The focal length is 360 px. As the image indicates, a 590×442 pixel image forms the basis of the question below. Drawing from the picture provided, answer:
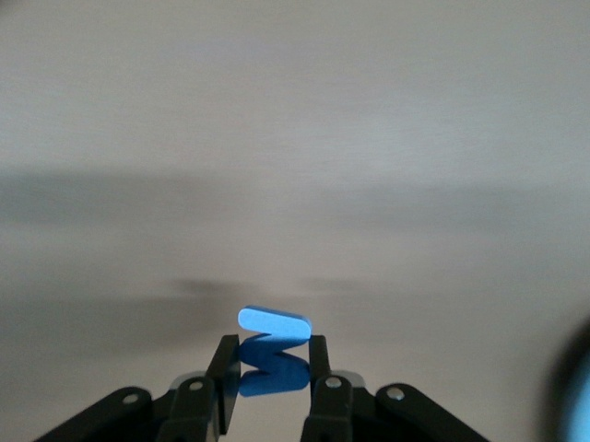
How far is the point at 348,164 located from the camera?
0.737 feet

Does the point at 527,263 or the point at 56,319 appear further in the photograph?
the point at 527,263

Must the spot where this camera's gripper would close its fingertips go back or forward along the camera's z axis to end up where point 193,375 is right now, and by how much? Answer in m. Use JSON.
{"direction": "back", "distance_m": 0.041}

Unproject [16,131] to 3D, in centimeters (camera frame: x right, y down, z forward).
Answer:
(-15.2, -5.0, 19.2)

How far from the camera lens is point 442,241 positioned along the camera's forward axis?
243 mm

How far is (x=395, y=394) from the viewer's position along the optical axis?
0.349ft

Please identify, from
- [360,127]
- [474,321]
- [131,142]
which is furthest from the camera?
[474,321]

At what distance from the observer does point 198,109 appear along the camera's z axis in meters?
0.206

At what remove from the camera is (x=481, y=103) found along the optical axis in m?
0.234

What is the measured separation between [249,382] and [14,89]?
0.195 m

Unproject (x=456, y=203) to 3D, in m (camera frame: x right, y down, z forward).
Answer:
(0.108, -0.013, 0.240)

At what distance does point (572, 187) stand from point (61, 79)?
1.104 ft

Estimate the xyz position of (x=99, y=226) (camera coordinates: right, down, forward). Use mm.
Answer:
(-115, 2, 205)

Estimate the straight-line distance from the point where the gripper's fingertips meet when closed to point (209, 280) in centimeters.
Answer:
7.5

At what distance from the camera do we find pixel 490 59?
231mm

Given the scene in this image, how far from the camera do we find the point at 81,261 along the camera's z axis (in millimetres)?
206

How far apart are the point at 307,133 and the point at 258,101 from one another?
0.034 meters

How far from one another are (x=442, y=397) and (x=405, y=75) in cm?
22.7

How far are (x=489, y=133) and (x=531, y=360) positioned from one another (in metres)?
0.174

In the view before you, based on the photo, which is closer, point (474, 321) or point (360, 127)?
point (360, 127)

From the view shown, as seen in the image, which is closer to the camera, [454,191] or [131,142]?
[131,142]

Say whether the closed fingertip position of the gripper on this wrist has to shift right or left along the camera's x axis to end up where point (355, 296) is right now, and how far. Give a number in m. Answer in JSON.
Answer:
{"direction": "right", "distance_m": 0.050}

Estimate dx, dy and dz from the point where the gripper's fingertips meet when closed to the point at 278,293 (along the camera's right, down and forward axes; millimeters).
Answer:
(-1, -14, 65)

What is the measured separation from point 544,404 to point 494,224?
153 mm

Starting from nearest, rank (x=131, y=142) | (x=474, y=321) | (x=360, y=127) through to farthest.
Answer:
(x=131, y=142), (x=360, y=127), (x=474, y=321)

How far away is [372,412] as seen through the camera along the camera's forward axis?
107mm

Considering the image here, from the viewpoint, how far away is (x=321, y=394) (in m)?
0.110
